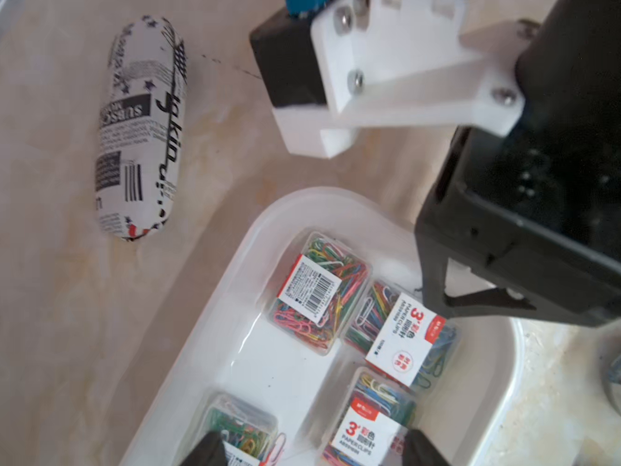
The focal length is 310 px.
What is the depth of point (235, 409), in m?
0.221
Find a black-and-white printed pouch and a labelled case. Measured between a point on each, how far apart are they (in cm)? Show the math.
Black-and-white printed pouch: at (141, 125), depth ≈ 21.5 cm
Labelled case: at (361, 438), depth ≈ 19.9 cm
Gap across the image ≈ 24.5 cm
Depth gap = 21.5 - 19.9 = 1.6 cm
Distance = √(gap across the image² + depth gap²) = √(24.5² + 1.6²) = 24.6 cm
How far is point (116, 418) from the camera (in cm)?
24.1
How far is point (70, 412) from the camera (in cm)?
24.4
